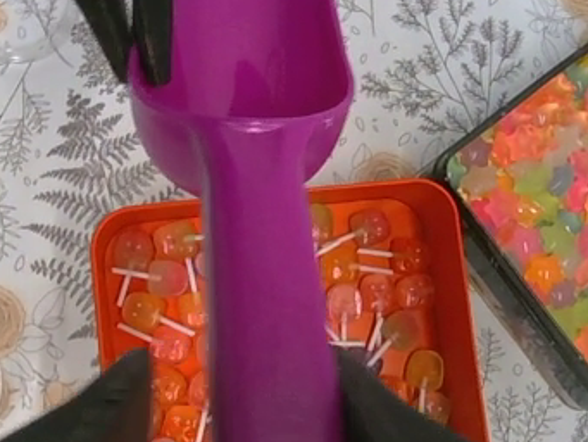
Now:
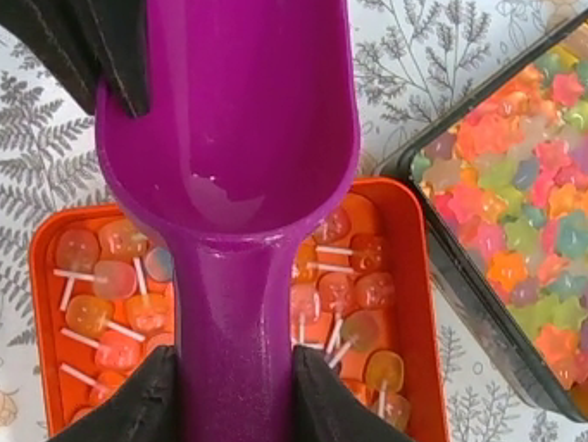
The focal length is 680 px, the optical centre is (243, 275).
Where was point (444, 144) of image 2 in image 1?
[479, 152]
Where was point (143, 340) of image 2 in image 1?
[194, 335]
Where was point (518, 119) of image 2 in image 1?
[552, 129]
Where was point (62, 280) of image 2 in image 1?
[120, 278]
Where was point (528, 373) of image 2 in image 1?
[569, 375]
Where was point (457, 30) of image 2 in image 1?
[492, 47]
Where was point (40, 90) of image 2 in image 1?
[102, 106]
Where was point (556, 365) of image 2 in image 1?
out of view
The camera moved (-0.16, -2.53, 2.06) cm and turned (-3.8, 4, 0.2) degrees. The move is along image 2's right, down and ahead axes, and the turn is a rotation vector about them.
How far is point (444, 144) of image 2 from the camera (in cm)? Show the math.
In image 1: (479, 152)
Lens distortion: small
With the camera's turn undone = (479, 152) rotated by (3.8, -4, -0.2) degrees = (429, 107)
Parallax in y = 107 − 144 = -37 px
Pixels from centre = 107 − 275 = -168 px
Depth = (focal length × move down − pixels from centre × move ahead) / parallax = (680 × (-2.53) − (-168) × 2.06) / (-37) = (-1720.4 − (-346.08)) / (-37) = -1374.32 / (-37) = 37.1 cm
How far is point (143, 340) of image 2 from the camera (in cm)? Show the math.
In image 1: (194, 335)
Lens distortion: small
With the camera's turn undone = (194, 335) rotated by (3.8, -4, -0.2) degrees = (146, 290)
Parallax in y = 290 − 340 = -50 px
Pixels from centre = 290 − 275 = 15 px
Depth = (focal length × move down − pixels from centre × move ahead) / parallax = (680 × (-2.53) − 15 × 2.06) / (-50) = (-1720.4 − 30.9) / (-50) = -1751.3 / (-50) = 35.0 cm
